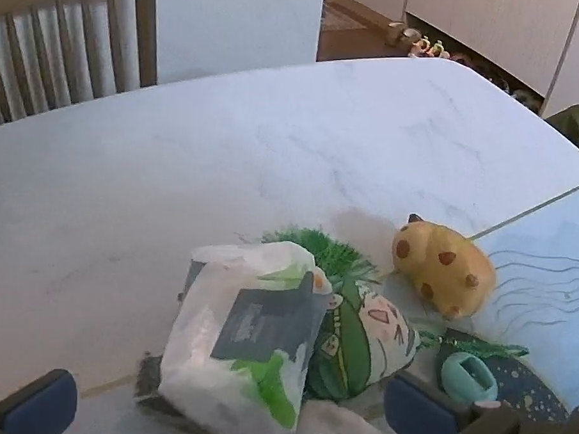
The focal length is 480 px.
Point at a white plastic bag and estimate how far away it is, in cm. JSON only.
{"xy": [238, 348], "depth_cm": 20.3}
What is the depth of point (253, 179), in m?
0.371
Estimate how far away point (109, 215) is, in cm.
34.0
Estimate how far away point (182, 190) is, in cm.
36.0
